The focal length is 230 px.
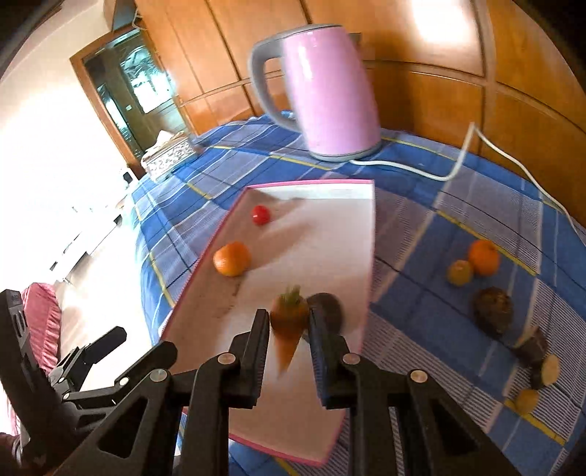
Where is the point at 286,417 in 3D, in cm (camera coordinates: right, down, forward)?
(-0.1, 13.3, 15.0)

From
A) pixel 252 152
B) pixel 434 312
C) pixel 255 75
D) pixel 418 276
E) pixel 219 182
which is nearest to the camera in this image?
pixel 434 312

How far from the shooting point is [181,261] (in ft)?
1.02

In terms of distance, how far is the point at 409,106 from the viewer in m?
0.34

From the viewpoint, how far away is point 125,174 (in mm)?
1719

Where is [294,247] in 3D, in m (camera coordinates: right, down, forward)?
(0.008, -0.009, 0.265)

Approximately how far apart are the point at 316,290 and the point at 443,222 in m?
0.18

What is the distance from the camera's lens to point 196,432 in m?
0.04

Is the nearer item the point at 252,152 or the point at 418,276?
the point at 418,276

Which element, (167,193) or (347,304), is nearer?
(347,304)

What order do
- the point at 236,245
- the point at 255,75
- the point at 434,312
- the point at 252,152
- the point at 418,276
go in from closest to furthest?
the point at 434,312 → the point at 418,276 → the point at 236,245 → the point at 255,75 → the point at 252,152

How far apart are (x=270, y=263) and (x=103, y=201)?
2589 millimetres

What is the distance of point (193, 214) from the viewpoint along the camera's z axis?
0.40 m

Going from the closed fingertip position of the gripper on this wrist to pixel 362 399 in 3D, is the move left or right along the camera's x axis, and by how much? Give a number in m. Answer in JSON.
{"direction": "right", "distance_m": 0.022}

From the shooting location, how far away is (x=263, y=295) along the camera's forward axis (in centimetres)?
23.5

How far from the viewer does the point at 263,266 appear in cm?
26.0

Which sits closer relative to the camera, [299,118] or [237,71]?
[299,118]

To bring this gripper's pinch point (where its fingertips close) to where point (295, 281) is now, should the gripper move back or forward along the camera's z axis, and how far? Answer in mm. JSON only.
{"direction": "forward", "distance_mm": 105}

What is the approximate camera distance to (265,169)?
1.386 ft

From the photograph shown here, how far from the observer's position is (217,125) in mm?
1010

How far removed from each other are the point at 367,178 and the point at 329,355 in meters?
0.30

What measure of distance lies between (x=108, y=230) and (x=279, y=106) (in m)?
2.41

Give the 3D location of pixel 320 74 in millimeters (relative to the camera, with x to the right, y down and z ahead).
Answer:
(49, -269, 252)

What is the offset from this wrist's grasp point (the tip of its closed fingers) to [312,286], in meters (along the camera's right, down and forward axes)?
(0.024, -0.006, 0.096)

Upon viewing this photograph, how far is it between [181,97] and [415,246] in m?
1.52

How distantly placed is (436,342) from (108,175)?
2.82 meters

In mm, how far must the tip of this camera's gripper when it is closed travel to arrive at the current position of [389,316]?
109
